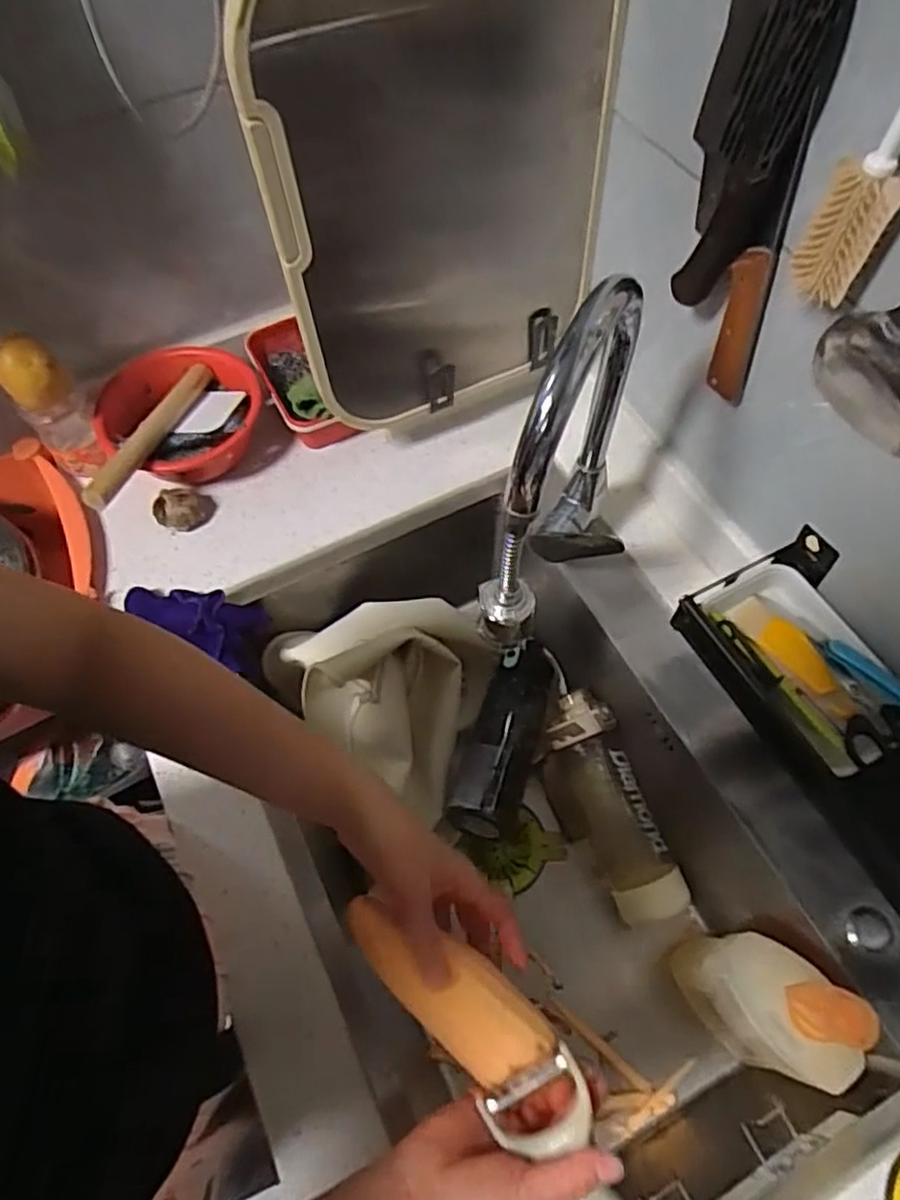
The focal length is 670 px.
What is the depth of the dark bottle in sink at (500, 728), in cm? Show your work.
Opposite edges: (532, 640), (471, 835)
Actual size ~ 23.8 cm
Apparent size = sqrt((532 - 471)**2 + (835 - 640)**2) = 204 px
Depth = focal length * actual size / apparent size = 670 * 23.8 / 204 = 78.2 cm
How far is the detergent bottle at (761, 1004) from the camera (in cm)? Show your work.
Opposite edges: (676, 945), (863, 1075)
Actual size ~ 19.2 cm
Apparent size = sqrt((863 - 676)**2 + (1075 - 945)**2) = 228 px
Depth = focal length * actual size / apparent size = 670 * 19.2 / 228 = 56.4 cm
